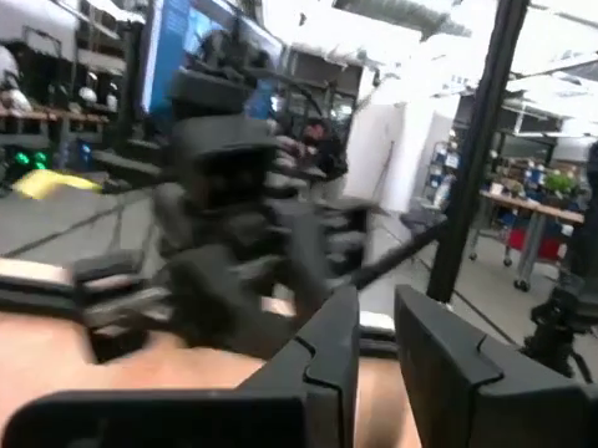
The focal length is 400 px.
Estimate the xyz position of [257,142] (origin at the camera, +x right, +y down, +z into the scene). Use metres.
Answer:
(-0.023, -0.046, 0.232)

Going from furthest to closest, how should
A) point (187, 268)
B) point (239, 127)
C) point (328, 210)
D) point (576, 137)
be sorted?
point (576, 137) > point (328, 210) > point (239, 127) > point (187, 268)

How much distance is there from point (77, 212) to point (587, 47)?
525.1 centimetres

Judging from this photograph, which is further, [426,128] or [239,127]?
[426,128]

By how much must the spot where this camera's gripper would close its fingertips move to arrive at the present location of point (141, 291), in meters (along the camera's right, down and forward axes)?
(-0.102, 0.015, 0.110)

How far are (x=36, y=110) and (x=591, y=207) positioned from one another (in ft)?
18.219

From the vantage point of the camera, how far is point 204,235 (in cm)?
23.7

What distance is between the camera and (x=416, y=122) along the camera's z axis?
5359mm

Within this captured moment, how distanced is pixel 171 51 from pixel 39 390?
0.968 metres

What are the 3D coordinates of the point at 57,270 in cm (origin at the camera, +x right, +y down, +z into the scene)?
(-39.6, 7.7, 69.8)

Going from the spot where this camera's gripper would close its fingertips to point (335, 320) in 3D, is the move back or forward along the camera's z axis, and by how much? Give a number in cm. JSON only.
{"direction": "back", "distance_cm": 2.6}

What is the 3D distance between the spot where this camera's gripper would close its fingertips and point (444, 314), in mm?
28

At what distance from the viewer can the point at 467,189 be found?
56.4 centimetres

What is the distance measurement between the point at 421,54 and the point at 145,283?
5724 mm

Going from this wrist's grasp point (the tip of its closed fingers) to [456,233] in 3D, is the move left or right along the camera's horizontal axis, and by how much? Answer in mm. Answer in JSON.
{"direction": "right", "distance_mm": 214}

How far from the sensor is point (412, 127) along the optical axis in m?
5.379

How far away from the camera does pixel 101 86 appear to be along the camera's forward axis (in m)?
5.551

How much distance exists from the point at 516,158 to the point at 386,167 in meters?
1.754

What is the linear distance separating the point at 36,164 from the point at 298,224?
17.948ft

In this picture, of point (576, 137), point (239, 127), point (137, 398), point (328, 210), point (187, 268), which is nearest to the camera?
point (137, 398)

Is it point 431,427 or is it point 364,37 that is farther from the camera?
point 364,37

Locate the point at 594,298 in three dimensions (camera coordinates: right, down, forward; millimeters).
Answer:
(477, 120, 604)

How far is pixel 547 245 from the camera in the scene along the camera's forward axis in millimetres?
4249

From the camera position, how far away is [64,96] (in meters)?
5.228

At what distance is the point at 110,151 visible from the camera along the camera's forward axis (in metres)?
1.260

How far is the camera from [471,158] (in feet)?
1.831

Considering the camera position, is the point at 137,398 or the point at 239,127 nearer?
the point at 137,398
